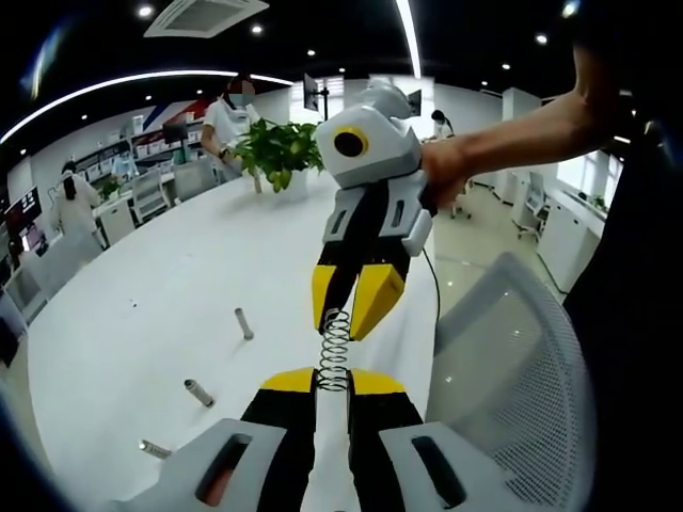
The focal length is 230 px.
Which has the larger depth value, pixel (269,173) or pixel (382,349)?
1: pixel (382,349)
2: pixel (269,173)
2
Estimate the camera's range to pixel (498,347).
1: 9cm
2: 14cm
3: 34cm
4: 22cm
4
Compute the depth of pixel (255,374) in camera coordinates.
1: 17cm
2: 42cm
3: 67cm
4: 26cm
4
Pixel (395,226) is less than 20cm from camera, true?
1: No
2: Yes
2
Which one is deeper in the image, pixel (432,347) or pixel (445,289)?
1: pixel (432,347)
2: pixel (445,289)
2
Measure pixel (445,289) to pixel (382,349), straight line.
1: 157cm
2: 85cm
3: 291cm
1
I need the actual distance from pixel (432,347) to pixel (255,374), not the on-screen one.
1: 25cm
2: 8cm
3: 14cm
1
